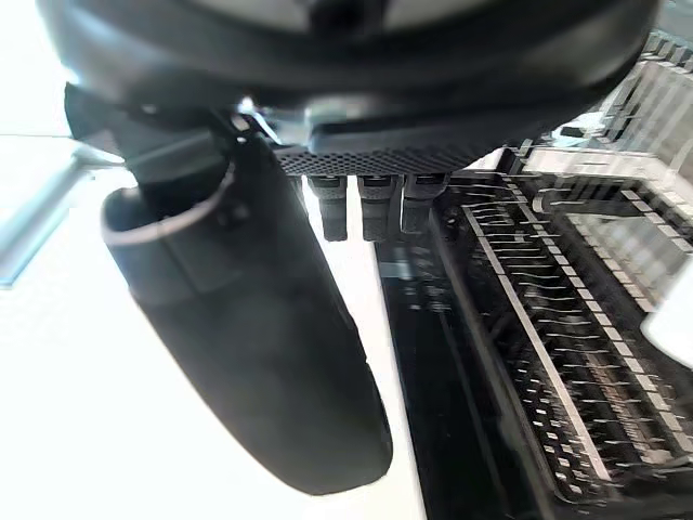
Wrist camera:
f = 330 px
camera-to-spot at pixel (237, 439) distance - 67 millimeters.
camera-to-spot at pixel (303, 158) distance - 86 millimeters.
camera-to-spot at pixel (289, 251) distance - 56 millimeters.
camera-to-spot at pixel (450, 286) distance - 424 millimeters.
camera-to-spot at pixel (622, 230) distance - 534 millimeters.
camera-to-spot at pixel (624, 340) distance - 394 millimeters.
